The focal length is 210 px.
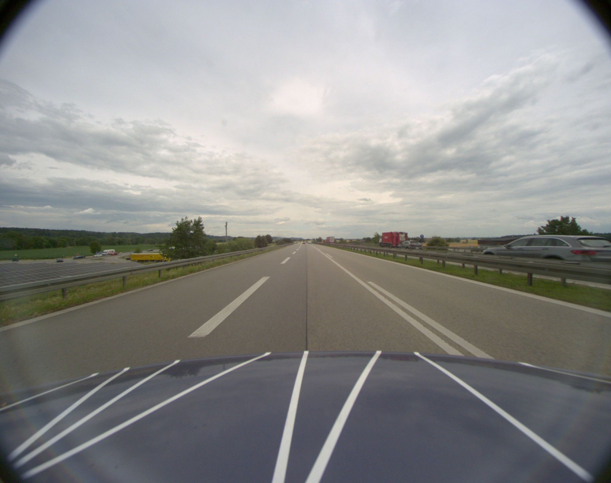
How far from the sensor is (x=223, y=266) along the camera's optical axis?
51.6 ft

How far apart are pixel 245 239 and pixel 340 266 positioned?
3221 centimetres

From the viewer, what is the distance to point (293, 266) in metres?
14.3

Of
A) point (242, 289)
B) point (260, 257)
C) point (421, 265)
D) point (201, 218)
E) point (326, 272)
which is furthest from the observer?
point (201, 218)

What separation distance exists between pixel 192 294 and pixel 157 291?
1.78 m

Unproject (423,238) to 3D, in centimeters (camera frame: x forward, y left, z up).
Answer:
(4244, -2301, 114)

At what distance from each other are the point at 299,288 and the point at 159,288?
559 centimetres

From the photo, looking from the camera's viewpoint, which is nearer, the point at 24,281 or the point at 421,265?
the point at 421,265

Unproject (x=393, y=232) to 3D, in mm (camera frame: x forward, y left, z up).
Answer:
(43361, -17566, 2377)

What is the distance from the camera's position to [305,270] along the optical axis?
40.3 feet

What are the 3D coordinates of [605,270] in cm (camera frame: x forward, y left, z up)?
(568, -791, -71)

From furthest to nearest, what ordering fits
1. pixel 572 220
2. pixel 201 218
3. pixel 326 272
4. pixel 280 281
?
pixel 572 220 > pixel 201 218 > pixel 326 272 > pixel 280 281

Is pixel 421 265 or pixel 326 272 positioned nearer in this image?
pixel 326 272

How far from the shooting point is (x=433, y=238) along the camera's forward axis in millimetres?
65630

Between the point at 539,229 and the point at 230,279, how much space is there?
2504 inches

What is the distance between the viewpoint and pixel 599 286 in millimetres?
4506

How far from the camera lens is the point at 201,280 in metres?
9.99

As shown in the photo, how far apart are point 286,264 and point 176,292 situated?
9.10 meters

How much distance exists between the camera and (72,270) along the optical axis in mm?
51722

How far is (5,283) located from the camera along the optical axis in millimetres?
39333

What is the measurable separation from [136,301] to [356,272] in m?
8.75

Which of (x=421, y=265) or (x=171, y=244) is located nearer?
(x=421, y=265)

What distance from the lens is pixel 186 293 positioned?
7.46 m
